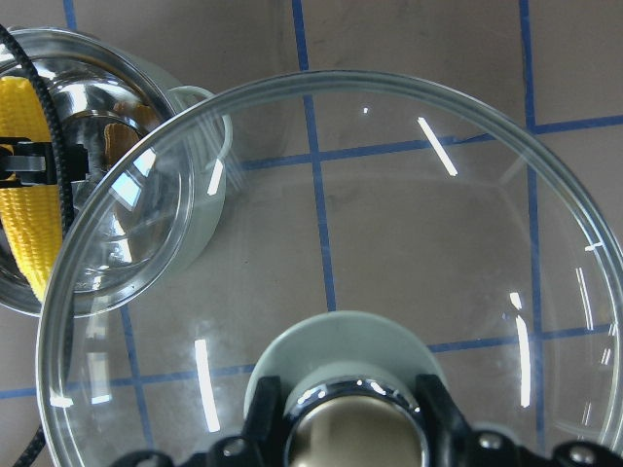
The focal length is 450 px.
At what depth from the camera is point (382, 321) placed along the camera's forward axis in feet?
0.518

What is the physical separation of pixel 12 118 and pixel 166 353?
26.3cm

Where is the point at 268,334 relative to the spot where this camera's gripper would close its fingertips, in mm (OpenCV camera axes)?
(-61, 45, 297)

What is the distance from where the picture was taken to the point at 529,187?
49.4cm

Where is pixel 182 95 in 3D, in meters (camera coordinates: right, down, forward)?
(-0.113, -0.112, 0.375)

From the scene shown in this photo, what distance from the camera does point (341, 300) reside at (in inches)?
20.37

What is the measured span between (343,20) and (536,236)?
1.037ft

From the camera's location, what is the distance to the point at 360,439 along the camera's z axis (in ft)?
0.416

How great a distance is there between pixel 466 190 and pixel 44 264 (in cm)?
40.8

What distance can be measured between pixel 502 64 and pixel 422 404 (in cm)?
43.6

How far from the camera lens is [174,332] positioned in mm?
451

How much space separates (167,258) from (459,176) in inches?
12.47

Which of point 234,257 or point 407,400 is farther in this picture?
point 234,257

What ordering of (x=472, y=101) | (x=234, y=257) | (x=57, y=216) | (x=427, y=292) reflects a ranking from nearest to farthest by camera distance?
(x=472, y=101) → (x=57, y=216) → (x=234, y=257) → (x=427, y=292)

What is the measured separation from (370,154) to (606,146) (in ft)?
0.844

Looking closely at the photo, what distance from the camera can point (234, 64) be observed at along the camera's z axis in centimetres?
48.1

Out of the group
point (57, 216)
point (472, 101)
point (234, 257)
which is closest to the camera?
point (472, 101)

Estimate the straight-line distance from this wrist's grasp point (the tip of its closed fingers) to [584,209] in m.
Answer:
0.124

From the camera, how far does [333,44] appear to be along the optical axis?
18.73 inches

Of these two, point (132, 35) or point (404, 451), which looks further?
point (132, 35)

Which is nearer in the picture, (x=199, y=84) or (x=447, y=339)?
(x=199, y=84)

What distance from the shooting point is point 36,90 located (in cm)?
30.7

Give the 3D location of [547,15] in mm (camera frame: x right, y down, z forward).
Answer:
(241, -226, 468)

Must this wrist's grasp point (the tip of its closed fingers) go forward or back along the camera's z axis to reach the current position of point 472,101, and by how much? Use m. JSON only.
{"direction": "forward", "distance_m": 0.021}

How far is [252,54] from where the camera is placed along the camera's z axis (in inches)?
18.85

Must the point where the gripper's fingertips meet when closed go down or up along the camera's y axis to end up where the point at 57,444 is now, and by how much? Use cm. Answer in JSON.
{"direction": "down", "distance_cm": 3.2}

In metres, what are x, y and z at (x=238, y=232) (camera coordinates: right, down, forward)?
(-0.082, 0.002, 0.468)
